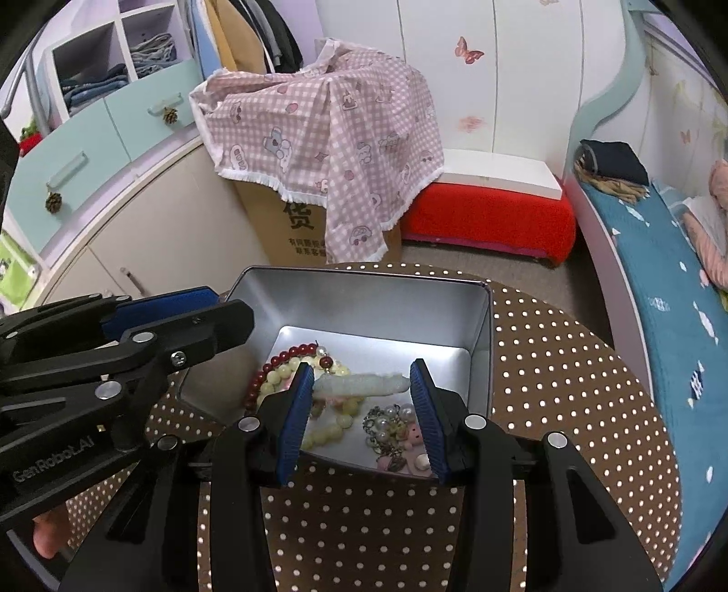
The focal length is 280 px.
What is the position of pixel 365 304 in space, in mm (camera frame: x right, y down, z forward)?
(4, 1, 166)

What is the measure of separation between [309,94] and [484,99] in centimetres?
89.4

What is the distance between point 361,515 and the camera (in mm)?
125

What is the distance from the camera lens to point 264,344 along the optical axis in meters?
0.194

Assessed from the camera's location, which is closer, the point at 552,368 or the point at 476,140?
the point at 552,368

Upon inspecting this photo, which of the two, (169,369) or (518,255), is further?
(518,255)

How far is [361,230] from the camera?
0.681 metres

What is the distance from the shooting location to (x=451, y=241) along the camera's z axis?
1.173 m

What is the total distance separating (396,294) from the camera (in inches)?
5.95

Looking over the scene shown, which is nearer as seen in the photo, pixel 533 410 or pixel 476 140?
pixel 533 410

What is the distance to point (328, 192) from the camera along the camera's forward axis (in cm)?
59.5

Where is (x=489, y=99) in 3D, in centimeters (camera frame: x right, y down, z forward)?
(57.4, -89.2, 89.5)

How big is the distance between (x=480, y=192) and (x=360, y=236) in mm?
590

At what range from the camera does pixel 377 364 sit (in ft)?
0.609

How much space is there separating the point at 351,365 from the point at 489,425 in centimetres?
12.5

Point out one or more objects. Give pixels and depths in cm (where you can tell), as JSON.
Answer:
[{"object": "bracelets", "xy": [277, 373]}, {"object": "white fuzzy band", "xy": [359, 385]}, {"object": "tin", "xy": [364, 296], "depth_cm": 16.0}]

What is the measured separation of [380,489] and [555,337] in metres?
0.160

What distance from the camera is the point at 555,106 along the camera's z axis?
773 mm
